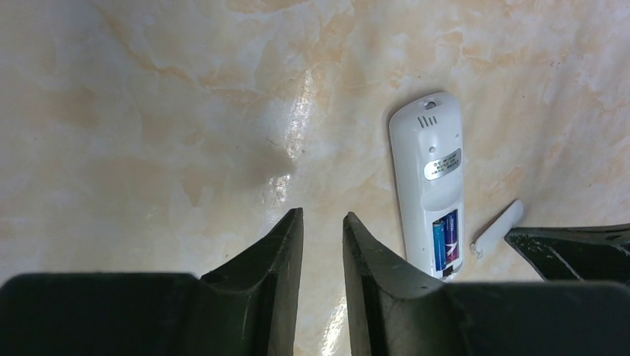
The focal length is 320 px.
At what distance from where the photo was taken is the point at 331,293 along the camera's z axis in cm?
21.8

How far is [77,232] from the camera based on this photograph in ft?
0.449

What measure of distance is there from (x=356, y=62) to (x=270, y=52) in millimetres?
45

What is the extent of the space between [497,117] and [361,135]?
0.111 m

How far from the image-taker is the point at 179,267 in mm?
163

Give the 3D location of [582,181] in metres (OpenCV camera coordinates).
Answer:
(0.262, 0.003, 0.309)

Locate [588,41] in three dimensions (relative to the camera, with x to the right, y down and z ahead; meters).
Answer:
(0.201, -0.101, 0.232)

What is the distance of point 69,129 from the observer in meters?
0.122

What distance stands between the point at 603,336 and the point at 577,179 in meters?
0.353

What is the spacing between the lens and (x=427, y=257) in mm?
218

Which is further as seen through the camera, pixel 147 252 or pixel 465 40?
pixel 465 40

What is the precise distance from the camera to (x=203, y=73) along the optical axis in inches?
5.28

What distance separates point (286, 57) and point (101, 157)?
0.088 metres

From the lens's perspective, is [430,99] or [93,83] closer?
[93,83]

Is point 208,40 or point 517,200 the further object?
point 517,200

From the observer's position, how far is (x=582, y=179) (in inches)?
12.10

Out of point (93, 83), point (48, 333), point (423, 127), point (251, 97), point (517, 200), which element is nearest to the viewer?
point (48, 333)

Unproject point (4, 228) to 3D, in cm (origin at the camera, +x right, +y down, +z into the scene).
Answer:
(-12.0, 2.0, 12.6)

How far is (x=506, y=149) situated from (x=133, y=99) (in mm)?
243

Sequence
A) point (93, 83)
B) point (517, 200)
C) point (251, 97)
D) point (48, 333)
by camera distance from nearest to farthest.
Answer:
point (48, 333) → point (93, 83) → point (251, 97) → point (517, 200)

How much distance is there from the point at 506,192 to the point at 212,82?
24.2cm

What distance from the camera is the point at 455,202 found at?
20.3 cm

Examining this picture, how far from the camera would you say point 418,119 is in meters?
0.171
